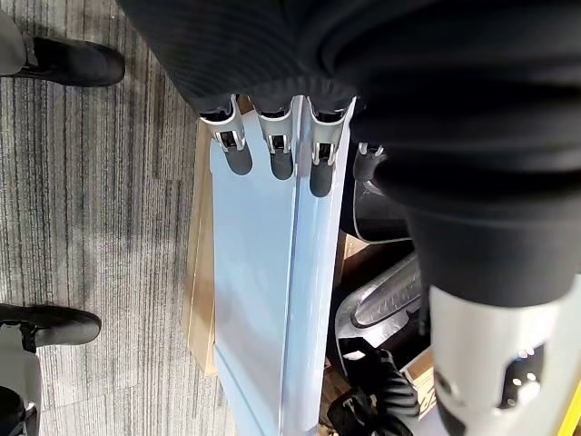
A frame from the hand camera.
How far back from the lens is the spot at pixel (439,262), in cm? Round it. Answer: The spot at pixel (439,262) has a depth from the camera of 6 cm.
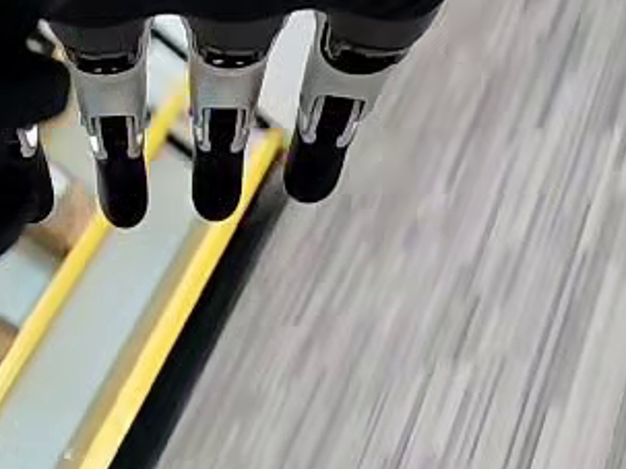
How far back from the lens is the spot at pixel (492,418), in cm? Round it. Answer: The spot at pixel (492,418) has a depth from the camera of 84 cm.
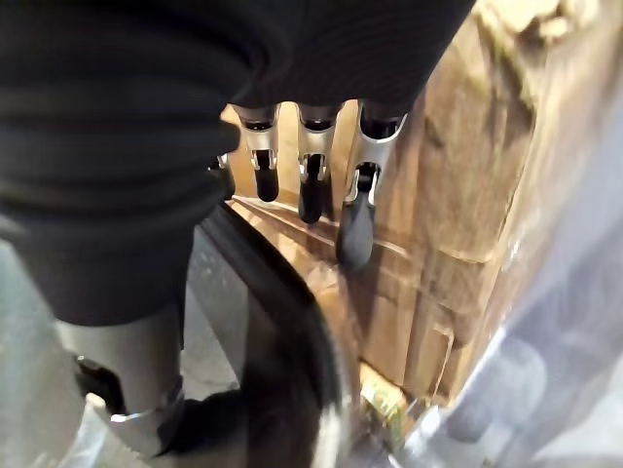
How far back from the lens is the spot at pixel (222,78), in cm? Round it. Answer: The spot at pixel (222,78) has a depth from the camera of 5 cm.
